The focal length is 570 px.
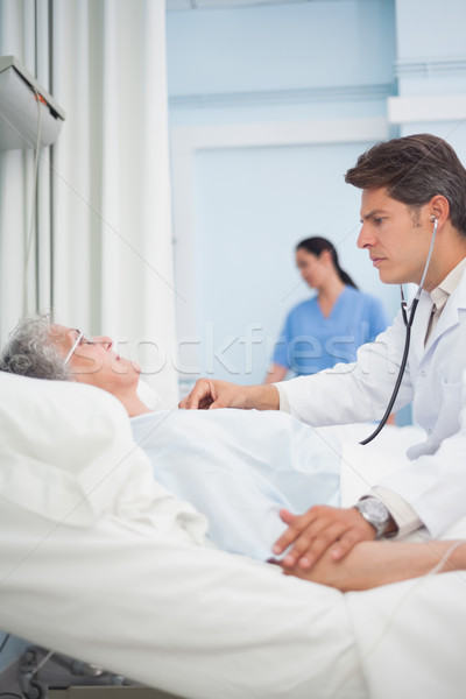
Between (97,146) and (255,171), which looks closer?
(97,146)

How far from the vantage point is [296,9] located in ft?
8.71

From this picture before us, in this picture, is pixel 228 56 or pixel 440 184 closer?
pixel 440 184

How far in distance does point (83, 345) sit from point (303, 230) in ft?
5.43

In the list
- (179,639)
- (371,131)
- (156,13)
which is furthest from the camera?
(371,131)

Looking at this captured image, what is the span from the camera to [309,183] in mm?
2600

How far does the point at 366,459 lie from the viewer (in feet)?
3.38

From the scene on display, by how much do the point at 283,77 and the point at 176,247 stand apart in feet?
3.13

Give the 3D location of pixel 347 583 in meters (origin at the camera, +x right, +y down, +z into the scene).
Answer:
(0.14, 0.28, 0.68)

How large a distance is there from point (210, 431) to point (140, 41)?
4.46 feet

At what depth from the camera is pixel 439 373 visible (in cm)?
103

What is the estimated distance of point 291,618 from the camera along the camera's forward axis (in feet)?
2.10

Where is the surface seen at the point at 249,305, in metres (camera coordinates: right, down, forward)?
(0.07, -0.19, 2.49)

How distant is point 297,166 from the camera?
2605mm

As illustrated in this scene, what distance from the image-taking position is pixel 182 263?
2.54 metres

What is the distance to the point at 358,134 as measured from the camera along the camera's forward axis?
253 centimetres

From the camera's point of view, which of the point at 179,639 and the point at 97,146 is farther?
the point at 97,146

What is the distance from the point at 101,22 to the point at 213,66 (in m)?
1.05

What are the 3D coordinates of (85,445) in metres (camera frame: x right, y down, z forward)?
(-0.19, 0.12, 0.73)

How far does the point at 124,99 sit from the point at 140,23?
0.23 meters

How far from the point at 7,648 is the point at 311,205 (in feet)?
6.66

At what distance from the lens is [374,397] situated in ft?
4.27

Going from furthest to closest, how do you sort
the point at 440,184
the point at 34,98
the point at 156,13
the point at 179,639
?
the point at 156,13 → the point at 34,98 → the point at 440,184 → the point at 179,639
